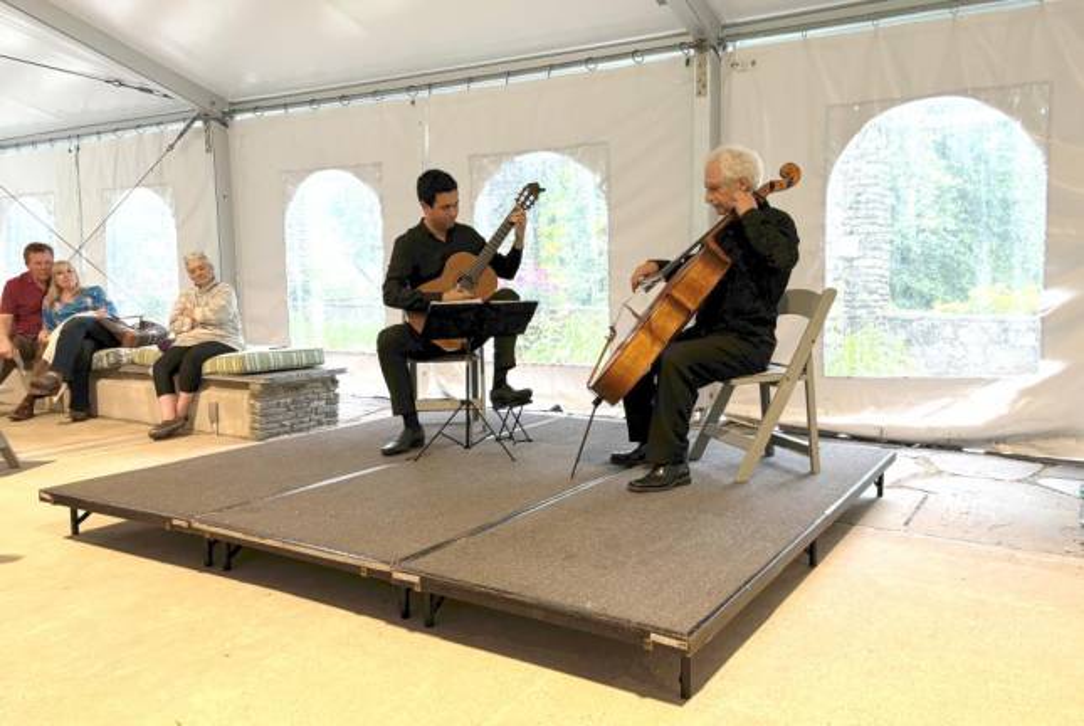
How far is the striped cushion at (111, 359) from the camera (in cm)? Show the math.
Edges: (92, 361), (131, 356)
Real size: about 25.9 cm
Apparent size = sqrt((131 - 92)^2 + (361 - 356)^2) = 39 px
Focal length: about 900 px
Distance from the camera = focal length * real size / apparent size = 900 * 25.9 / 39 = 597.7 cm
